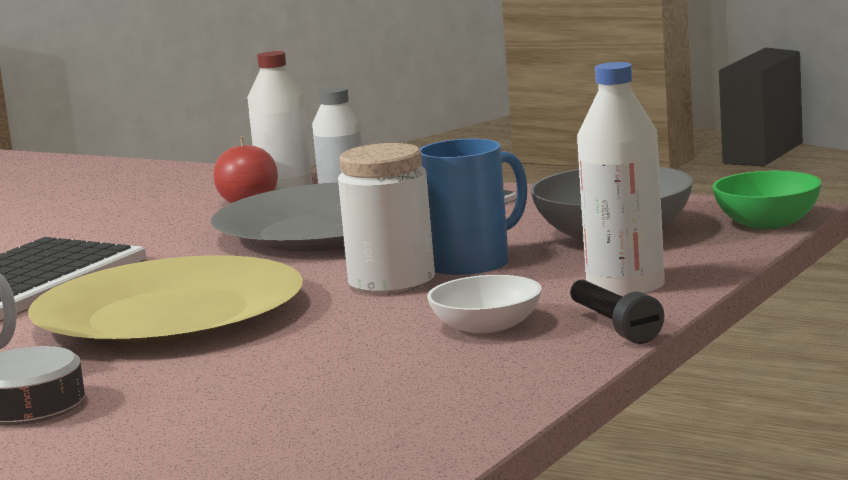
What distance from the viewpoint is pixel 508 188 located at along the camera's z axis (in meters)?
1.961

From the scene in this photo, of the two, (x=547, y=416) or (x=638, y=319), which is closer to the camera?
(x=547, y=416)

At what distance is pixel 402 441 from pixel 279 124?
2.514 ft

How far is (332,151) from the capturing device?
6.462ft

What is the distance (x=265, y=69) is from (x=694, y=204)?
1.594 feet

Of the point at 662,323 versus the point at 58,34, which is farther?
the point at 58,34

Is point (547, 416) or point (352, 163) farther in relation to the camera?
point (352, 163)

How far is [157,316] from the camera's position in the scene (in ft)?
5.291

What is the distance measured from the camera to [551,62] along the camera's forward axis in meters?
4.641

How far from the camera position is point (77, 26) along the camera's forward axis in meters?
4.453

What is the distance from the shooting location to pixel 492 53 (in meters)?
5.275

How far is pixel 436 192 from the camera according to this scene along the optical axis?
165.9 centimetres

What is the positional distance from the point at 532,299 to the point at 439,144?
0.262 meters

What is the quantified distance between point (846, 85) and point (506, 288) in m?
3.195

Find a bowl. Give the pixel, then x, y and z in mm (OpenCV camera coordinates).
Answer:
(485,295), at (51, 46, 1559)

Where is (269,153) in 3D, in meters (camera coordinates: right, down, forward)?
(-0.165, -0.092, 2.013)

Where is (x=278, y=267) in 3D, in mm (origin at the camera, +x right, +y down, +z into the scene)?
(-129, 24, 1677)

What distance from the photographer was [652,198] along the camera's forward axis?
156.3 centimetres

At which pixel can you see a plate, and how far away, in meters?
(165,298), 1.663 meters
